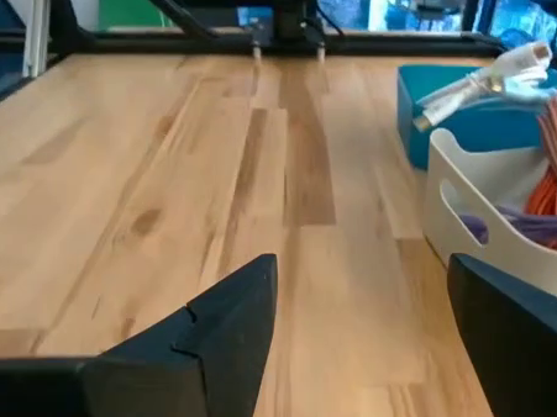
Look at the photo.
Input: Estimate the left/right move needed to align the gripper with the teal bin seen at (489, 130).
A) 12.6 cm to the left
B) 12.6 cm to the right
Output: B) 12.6 cm to the right
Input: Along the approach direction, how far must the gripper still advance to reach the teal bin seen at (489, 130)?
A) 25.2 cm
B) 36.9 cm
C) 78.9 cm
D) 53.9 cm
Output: A) 25.2 cm
